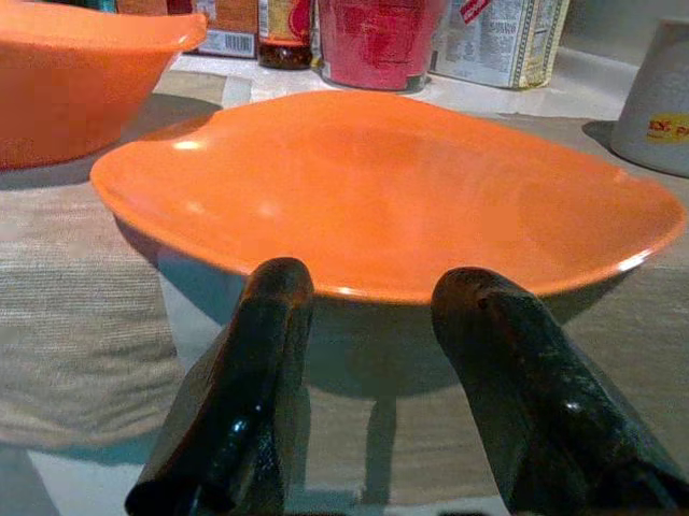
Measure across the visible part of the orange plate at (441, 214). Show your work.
Physical span ≈ 19.9 cm
Endpoints: (141, 140), (638, 263)
Apparent span = √((638 − 141)² + (263 − 140)²) = 512 px
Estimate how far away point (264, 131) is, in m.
0.232
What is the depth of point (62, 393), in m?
0.155
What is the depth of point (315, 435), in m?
0.213
